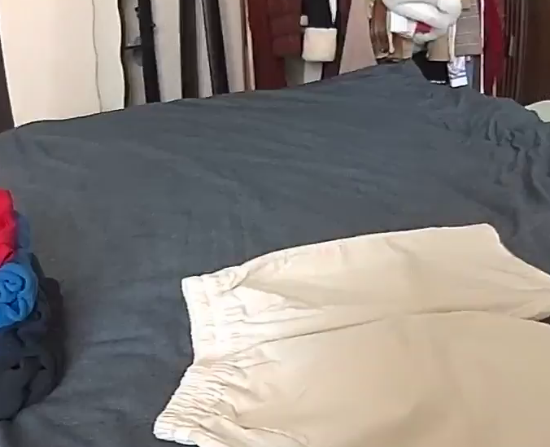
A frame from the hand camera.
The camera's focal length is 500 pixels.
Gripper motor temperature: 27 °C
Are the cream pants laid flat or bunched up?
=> Laid flat
what depth is point column 297, row 114 at
Roughly is fine.
=> The camera sees point column 297, row 114 at a depth of 134 cm.
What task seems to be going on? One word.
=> Folding
Give me the range from the camera to the cream pants at pixel column 400, row 368. Roughly is fine.
=> From the viewpoint of this photo, the cream pants at pixel column 400, row 368 are 37 cm away.
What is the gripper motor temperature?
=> 27 °C
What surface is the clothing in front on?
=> A bed with dark grey bedding
Looking at this photo, what's the depth of point column 4, row 244? Roughly is fine.
=> Seen from the camera, point column 4, row 244 lies at a depth of 38 cm.
